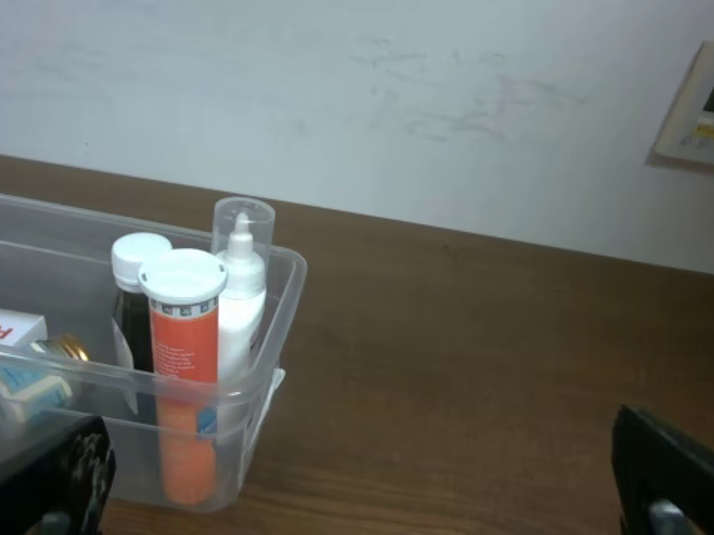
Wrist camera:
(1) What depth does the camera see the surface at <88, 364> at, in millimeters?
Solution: 196 millimeters.
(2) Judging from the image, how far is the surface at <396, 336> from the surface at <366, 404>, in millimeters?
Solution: Around 89 millimeters, point to point.
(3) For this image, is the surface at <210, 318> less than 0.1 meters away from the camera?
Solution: Nope.
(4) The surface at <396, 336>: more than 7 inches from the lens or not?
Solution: Yep.
